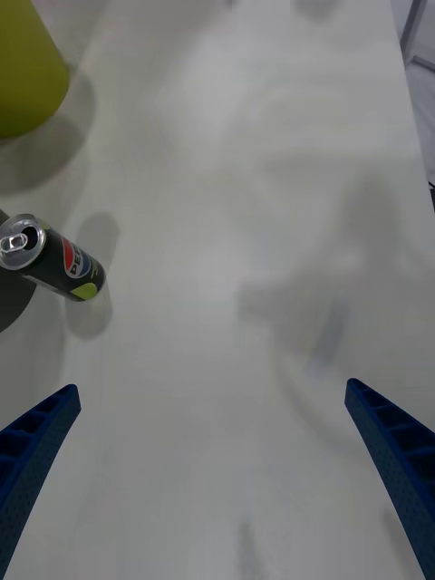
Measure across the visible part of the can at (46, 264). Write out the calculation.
Real size ≈ 4.9 cm
Edges: (38, 284), (61, 235)
Size in pixels = sqrt((61 - 38)^2 + (284 - 235)^2) = 54 px
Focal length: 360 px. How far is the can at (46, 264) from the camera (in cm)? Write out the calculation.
Depth = focal length * real size / size in pixels = 360 * 4.9 / 54 = 32.7 cm
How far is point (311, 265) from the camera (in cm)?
35.0
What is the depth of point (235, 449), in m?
0.315
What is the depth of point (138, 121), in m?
0.451
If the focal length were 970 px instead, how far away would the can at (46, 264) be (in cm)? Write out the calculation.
Depth = focal length * real size / size in pixels = 970 * 4.9 / 54 = 88.0 cm
